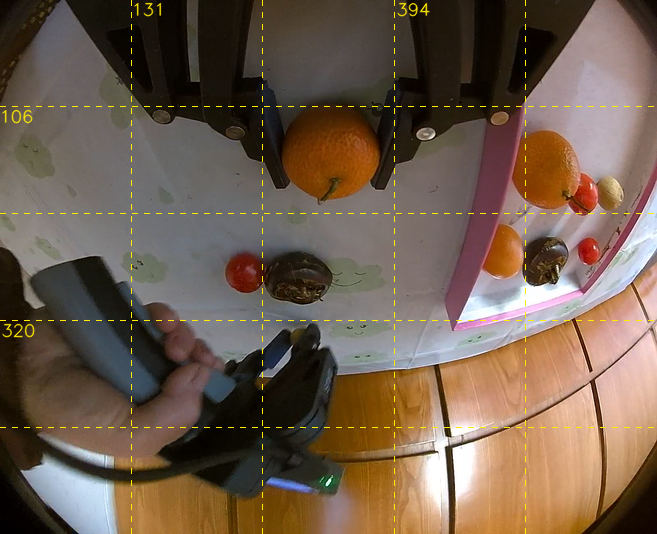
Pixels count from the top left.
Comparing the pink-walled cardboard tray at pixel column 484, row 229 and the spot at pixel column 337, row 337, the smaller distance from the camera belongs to the pink-walled cardboard tray at pixel column 484, row 229.
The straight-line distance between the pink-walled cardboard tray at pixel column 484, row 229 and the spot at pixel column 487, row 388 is 15.8 inches.
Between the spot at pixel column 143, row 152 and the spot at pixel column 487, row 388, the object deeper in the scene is the spot at pixel column 487, row 388.
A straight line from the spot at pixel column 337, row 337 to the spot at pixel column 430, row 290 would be 4.9 inches long.
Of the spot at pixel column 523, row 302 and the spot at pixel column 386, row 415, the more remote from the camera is the spot at pixel column 386, row 415.
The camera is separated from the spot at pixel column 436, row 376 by 15.5 inches.
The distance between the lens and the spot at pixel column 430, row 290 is 8.1 inches.
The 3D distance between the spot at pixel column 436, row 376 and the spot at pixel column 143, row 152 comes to 20.0 inches.
